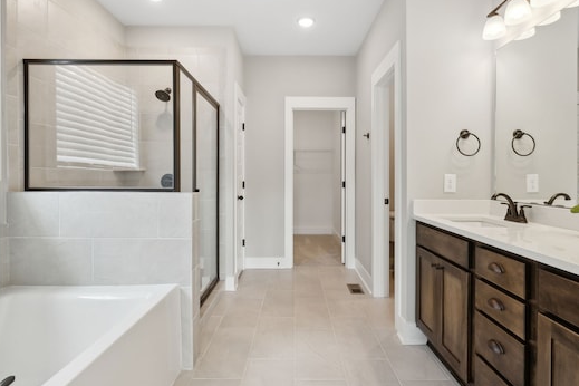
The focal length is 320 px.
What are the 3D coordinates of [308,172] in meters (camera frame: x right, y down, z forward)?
(0.37, -0.41, 6.18)

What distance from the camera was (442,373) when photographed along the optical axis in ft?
6.16

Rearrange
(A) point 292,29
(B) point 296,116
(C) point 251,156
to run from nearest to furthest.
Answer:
(A) point 292,29
(C) point 251,156
(B) point 296,116

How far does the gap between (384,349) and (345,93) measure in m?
2.81

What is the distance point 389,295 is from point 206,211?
1897 millimetres

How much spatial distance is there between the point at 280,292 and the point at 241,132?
1.79 meters

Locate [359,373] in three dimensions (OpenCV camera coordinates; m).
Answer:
(0.41, 1.04, 1.88)

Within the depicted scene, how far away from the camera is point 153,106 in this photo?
2.13m

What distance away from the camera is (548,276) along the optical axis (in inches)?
42.5

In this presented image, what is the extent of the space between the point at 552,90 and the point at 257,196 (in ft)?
9.43

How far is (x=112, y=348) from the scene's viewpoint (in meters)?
1.25

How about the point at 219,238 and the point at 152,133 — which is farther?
the point at 219,238

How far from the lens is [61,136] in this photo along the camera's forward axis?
211cm

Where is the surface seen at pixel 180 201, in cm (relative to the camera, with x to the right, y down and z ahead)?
(-62, 4, 181)

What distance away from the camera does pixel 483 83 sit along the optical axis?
6.90 ft

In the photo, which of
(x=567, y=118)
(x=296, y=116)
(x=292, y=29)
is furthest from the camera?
(x=296, y=116)

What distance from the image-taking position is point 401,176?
87.2 inches

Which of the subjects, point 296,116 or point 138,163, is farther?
point 296,116

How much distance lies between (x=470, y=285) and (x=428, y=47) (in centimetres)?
152

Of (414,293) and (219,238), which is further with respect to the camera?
(219,238)

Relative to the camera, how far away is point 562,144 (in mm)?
1615

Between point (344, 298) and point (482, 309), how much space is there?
1.62 metres

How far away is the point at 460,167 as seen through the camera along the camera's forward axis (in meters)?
2.14
